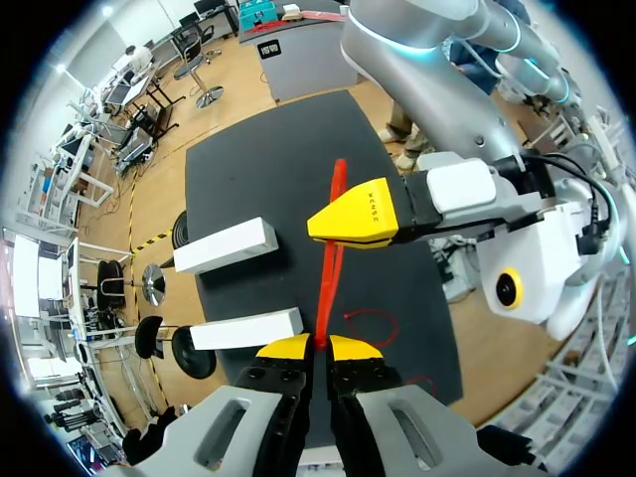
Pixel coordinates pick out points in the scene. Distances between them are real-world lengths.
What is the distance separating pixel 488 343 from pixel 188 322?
2357 mm

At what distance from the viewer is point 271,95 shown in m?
1.507

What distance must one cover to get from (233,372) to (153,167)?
7.582 feet

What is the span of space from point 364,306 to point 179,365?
112.0cm

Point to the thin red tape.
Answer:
(326, 288)

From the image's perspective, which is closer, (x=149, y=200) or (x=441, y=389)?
(x=441, y=389)

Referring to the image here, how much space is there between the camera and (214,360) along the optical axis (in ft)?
2.843

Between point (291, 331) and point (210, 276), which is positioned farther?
point (210, 276)

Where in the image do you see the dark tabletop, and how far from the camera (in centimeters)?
(288, 148), 61.6 centimeters

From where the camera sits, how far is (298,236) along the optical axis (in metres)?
0.566

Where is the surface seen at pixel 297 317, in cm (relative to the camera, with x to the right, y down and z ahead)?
(-6.2, 17.7, 49.6)

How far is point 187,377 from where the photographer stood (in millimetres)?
1249

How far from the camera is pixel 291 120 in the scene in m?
0.637

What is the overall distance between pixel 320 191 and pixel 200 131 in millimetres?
1911

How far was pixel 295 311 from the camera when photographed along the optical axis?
49.7cm

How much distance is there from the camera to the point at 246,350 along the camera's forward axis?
519 mm

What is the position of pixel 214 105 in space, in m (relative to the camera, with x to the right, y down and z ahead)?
(-1.191, -1.535, 1.699)

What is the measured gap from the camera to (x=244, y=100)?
1659mm

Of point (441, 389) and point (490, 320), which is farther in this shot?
point (490, 320)
